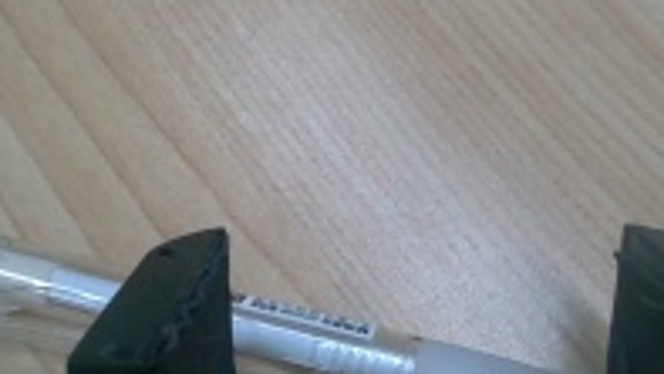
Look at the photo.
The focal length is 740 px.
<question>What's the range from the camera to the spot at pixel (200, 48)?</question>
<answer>14.4 centimeters</answer>
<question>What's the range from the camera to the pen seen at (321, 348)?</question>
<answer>10.7 centimeters</answer>
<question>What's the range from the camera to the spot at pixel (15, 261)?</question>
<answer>11.8 centimeters</answer>
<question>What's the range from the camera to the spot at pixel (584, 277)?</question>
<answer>11.7 centimeters</answer>
